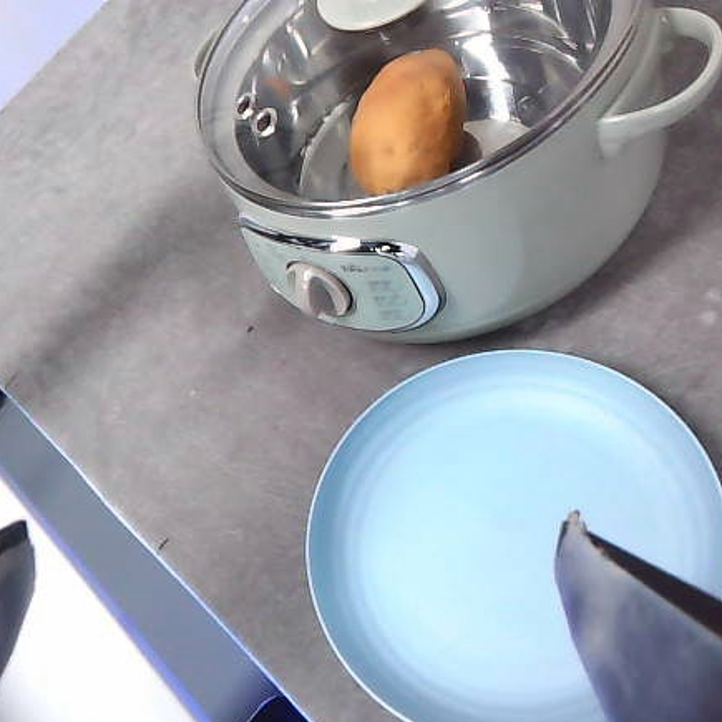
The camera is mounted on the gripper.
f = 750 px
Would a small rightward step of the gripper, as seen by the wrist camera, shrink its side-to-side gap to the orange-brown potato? yes
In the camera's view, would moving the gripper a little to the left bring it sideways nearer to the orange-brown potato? no
